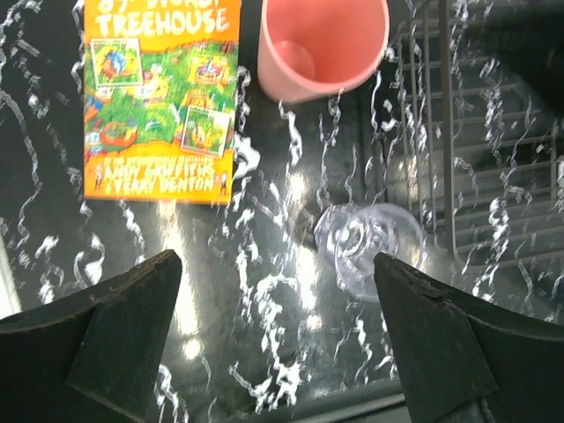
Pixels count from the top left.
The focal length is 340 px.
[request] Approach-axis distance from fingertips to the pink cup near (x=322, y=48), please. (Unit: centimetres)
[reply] 24.5 centimetres.
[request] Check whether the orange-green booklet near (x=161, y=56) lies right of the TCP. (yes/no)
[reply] No.
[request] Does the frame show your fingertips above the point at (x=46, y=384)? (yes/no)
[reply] Yes.
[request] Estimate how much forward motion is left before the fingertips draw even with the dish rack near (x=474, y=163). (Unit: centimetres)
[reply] 22.8 centimetres.
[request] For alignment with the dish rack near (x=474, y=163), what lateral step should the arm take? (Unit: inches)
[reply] 8.9 inches to the right.
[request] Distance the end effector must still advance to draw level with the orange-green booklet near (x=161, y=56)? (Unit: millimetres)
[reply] 219 millimetres.
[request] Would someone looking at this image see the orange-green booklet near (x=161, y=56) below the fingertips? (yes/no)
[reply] No.
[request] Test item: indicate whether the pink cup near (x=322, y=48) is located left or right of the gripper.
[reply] Right.
